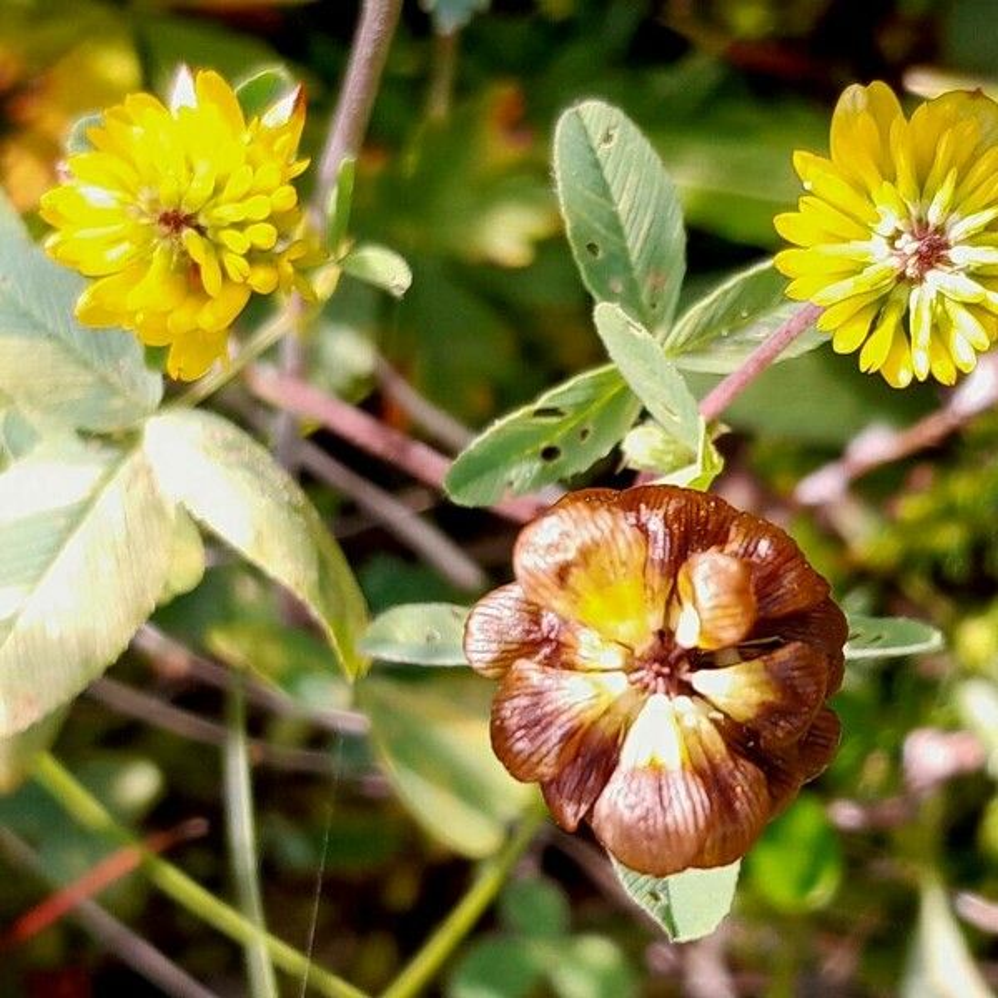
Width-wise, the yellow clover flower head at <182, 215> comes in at 0.01 meters.
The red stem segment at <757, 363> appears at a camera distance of 0.10 meters.
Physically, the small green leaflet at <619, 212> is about 0.01 meters in length.
